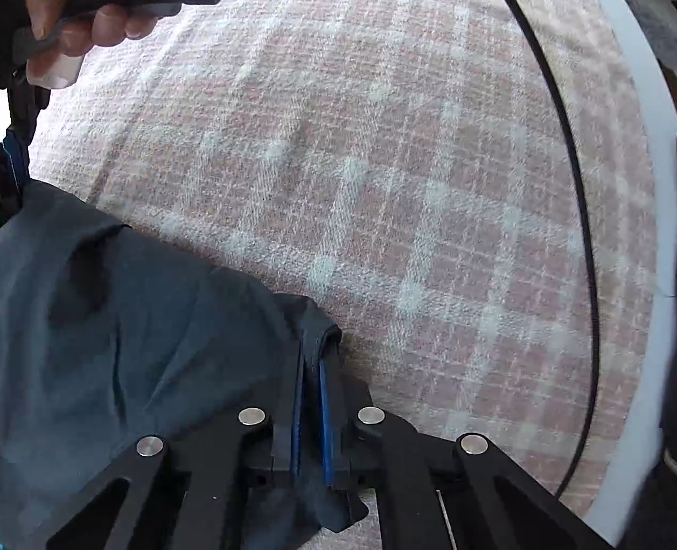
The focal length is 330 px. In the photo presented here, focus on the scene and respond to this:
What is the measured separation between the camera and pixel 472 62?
6.17 inches

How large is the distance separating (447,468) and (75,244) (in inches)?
6.94

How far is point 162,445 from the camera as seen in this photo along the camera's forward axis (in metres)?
0.06

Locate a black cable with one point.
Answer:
(580, 199)

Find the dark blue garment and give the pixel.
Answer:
(101, 328)

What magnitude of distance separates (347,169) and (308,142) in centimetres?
2.5

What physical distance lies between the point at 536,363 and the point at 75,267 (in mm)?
226

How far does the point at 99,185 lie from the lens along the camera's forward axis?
0.17 m

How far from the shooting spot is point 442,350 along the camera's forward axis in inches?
5.46

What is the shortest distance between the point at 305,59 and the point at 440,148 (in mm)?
94

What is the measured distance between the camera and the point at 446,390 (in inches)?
5.38

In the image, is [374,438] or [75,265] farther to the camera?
[75,265]

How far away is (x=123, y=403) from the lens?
12.2 cm

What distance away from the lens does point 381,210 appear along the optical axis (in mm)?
149

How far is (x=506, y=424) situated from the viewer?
0.430ft

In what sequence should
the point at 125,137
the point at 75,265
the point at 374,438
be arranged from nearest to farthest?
1. the point at 374,438
2. the point at 75,265
3. the point at 125,137

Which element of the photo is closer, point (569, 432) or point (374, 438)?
point (374, 438)

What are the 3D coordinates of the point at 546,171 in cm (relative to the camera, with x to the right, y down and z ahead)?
(11.2, -5.3, 14.5)

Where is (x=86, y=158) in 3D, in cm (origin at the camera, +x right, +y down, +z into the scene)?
(-17.6, -8.2, 17.3)
